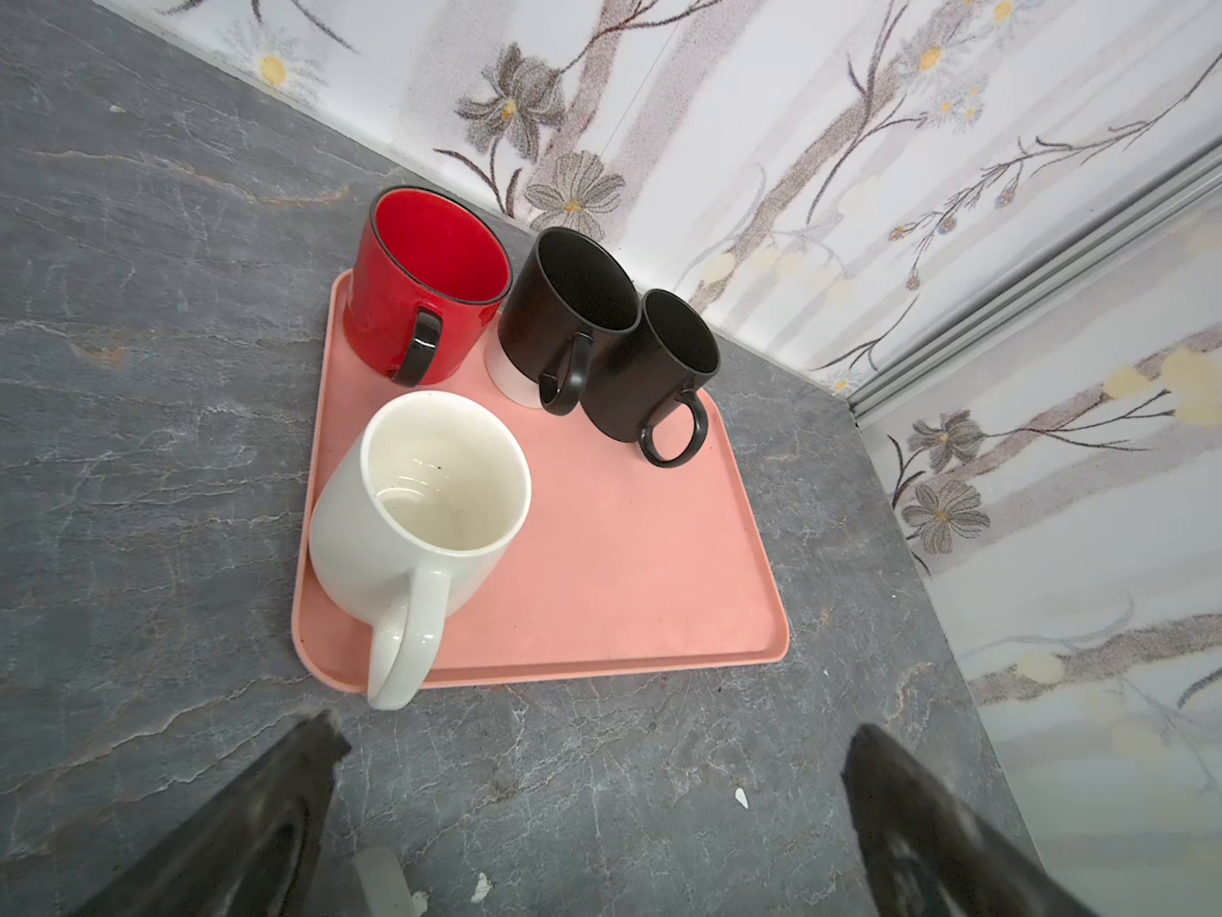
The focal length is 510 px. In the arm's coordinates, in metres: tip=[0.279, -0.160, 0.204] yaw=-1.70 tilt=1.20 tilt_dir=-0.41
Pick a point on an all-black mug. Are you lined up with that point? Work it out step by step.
All-black mug: at (646, 377)
Going straight down, the gripper lands at: (328, 819)
Offset right in the picture: about 0.141 m
Offset up in the picture: about 0.265 m
Picture right, in the arm's axes = (cos(yaw), sin(yaw)) = (cos(-1.70), sin(-1.70)) = (-0.129, -0.992)
Picture up, in the arm's axes = (-sin(yaw), cos(yaw)) = (0.992, -0.129)
Move = offset right * picture right + offset up * picture up = 0.141 * (-0.129, -0.992) + 0.265 * (0.992, -0.129) = (0.245, -0.174) m
New position = tip + move = (0.279, -0.160) + (0.245, -0.174) = (0.524, -0.334) m
Distance to move = sqrt(0.245^2 + (-0.174)^2) = 0.301 m
Lined up (within 0.02 m)? 0.301 >= 0.02, so no
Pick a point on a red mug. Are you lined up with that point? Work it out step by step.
Red mug: at (422, 243)
Going straight down, the gripper lands at: (328, 819)
Offset right in the picture: about -0.038 m (measured parallel to the ground, though from here the point appears right of the landing spot)
Offset up in the picture: about 0.291 m
Picture right, in the arm's axes = (cos(yaw), sin(yaw)) = (cos(-1.70), sin(-1.70)) = (-0.129, -0.992)
Picture up, in the arm's axes = (-sin(yaw), cos(yaw)) = (0.992, -0.129)
Move = offset right * picture right + offset up * picture up = -0.038 * (-0.129, -0.992) + 0.291 * (0.992, -0.129) = (0.294, 0.000) m
New position = tip + move = (0.279, -0.160) + (0.294, 0.000) = (0.573, -0.160) m
Distance to move = sqrt(0.294^2 + 0.000^2) = 0.294 m
Lined up (within 0.02 m)? 0.294 >= 0.02, so no
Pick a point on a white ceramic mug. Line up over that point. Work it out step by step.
White ceramic mug: at (422, 507)
Going straight down, the gripper lands at: (328, 819)
Offset right in the picture: about 0.011 m
Offset up in the picture: about 0.146 m
Picture right, in the arm's axes = (cos(yaw), sin(yaw)) = (cos(-1.70), sin(-1.70)) = (-0.129, -0.992)
Picture up, in the arm's axes = (-sin(yaw), cos(yaw)) = (0.992, -0.129)
Move = offset right * picture right + offset up * picture up = 0.011 * (-0.129, -0.992) + 0.146 * (0.992, -0.129) = (0.143, -0.030) m
New position = tip + move = (0.279, -0.160) + (0.143, -0.030) = (0.422, -0.190) m
Distance to move = sqrt(0.143^2 + (-0.030)^2) = 0.146 m
Already lined up (within 0.02 m)? 0.146 >= 0.02, so no
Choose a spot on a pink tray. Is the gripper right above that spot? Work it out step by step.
Pink tray: at (631, 581)
Going straight down, the gripper lands at: (328, 819)
Offset right in the picture: about 0.172 m
Offset up in the picture: about 0.141 m
Picture right, in the arm's axes = (cos(yaw), sin(yaw)) = (cos(-1.70), sin(-1.70)) = (-0.129, -0.992)
Picture up, in the arm's axes = (-sin(yaw), cos(yaw)) = (0.992, -0.129)
Move = offset right * picture right + offset up * picture up = 0.172 * (-0.129, -0.992) + 0.141 * (0.992, -0.129) = (0.118, -0.189) m
New position = tip + move = (0.279, -0.160) + (0.118, -0.189) = (0.397, -0.349) m
Distance to move = sqrt(0.118^2 + (-0.189)^2) = 0.223 m
Lined up (within 0.02 m)? 0.223 >= 0.02, so no
